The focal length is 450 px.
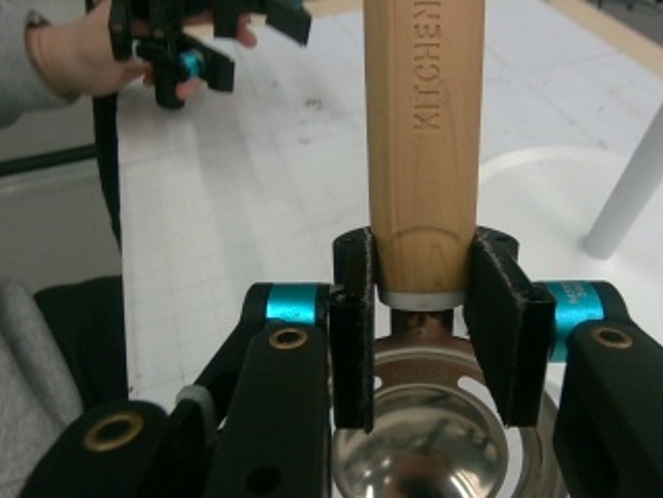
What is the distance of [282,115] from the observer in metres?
0.410

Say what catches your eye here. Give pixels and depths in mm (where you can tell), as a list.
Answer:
- bowl [423,436]
- handle [423,125]: 89 mm

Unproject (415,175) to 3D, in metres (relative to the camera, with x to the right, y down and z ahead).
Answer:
(0.017, -0.015, 0.091)

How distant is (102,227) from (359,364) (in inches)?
51.96

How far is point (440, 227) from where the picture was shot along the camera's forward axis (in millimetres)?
95

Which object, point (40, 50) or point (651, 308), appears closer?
point (651, 308)

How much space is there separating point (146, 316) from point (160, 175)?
13.3 centimetres

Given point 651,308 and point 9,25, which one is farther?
point 9,25

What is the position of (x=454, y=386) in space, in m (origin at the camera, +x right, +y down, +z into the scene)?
(0.024, 0.027, 0.086)

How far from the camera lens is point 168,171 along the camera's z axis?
0.369 metres

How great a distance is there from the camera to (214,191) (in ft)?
1.145

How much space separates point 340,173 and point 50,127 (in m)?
1.483

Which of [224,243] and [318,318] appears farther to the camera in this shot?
[224,243]

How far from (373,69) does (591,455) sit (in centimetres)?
7.6

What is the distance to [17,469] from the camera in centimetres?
25.7

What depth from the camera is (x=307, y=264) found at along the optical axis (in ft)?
0.969

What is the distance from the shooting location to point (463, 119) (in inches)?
3.47

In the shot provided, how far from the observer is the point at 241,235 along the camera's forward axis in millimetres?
318
